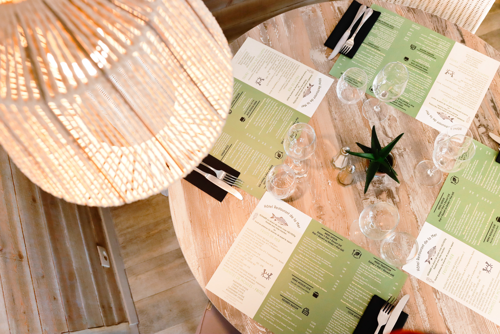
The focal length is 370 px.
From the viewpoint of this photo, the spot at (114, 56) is 16 in away.
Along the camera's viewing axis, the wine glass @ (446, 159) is 38 in out.
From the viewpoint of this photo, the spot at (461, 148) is 38 in away.
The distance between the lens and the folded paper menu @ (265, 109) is 42 in.
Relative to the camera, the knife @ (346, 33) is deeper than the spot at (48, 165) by 24 in.
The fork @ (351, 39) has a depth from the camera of 42 in.
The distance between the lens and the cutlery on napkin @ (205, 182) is 40 in.
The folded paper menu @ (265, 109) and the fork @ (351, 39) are 13 in apart.
